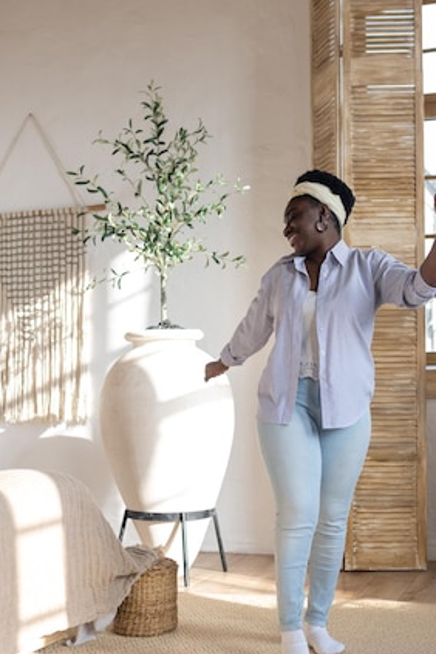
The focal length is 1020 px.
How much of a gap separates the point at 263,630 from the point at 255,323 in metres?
1.00

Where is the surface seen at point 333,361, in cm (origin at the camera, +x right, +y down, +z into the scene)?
(31, 9, 271)

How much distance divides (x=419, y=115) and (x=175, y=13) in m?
1.35

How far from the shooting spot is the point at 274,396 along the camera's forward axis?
2.72 m

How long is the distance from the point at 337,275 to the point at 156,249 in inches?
57.4

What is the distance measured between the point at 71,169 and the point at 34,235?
1.24ft

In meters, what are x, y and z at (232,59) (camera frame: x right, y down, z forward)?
(0.07, -1.23, 4.74)

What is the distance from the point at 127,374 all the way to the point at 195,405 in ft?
0.93

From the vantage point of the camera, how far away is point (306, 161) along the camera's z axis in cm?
457

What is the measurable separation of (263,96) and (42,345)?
160cm

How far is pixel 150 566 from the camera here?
10.3 feet

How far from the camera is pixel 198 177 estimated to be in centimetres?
476

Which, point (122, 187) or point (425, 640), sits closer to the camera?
point (425, 640)

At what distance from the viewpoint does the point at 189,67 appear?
15.8 feet

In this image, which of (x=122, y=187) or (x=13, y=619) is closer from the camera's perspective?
(x=13, y=619)

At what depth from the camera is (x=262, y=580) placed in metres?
4.01

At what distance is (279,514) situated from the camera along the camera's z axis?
106 inches

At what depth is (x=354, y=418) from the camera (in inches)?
108

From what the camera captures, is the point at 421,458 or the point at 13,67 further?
the point at 13,67

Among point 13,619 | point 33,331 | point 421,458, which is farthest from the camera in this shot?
point 33,331

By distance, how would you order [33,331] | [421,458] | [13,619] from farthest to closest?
1. [33,331]
2. [421,458]
3. [13,619]

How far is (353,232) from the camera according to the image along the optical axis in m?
4.23

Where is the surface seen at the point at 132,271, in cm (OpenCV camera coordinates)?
(-41, -26, 485)
